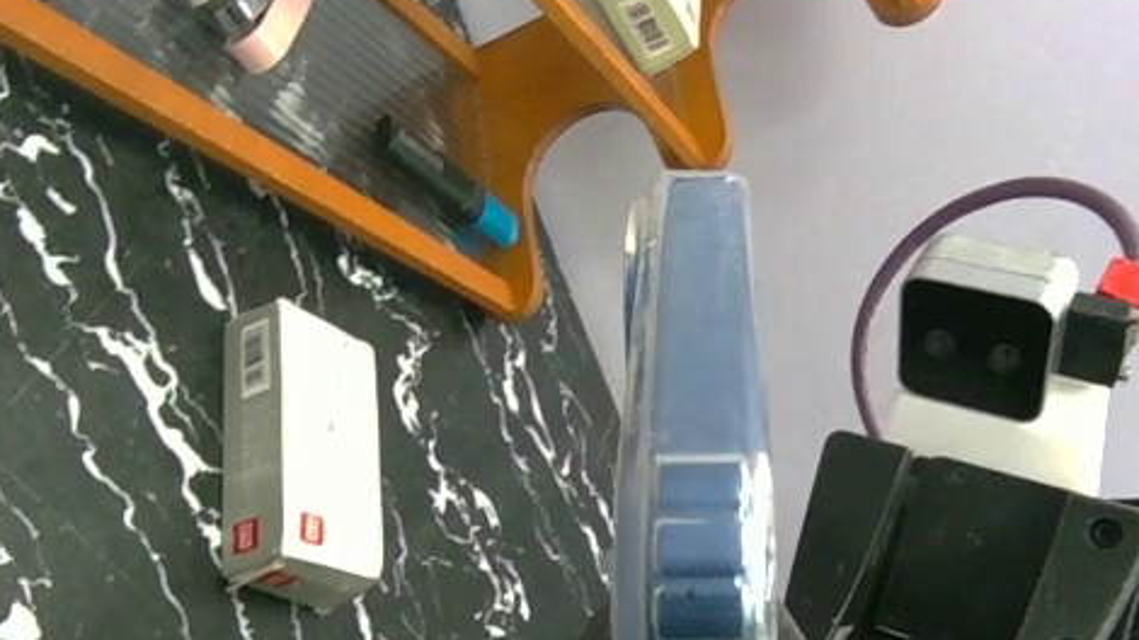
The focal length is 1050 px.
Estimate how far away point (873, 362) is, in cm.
75.3
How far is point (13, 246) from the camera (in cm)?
35.5
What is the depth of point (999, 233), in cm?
70.3
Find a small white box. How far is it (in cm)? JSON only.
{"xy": [301, 493], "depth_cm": 40.2}
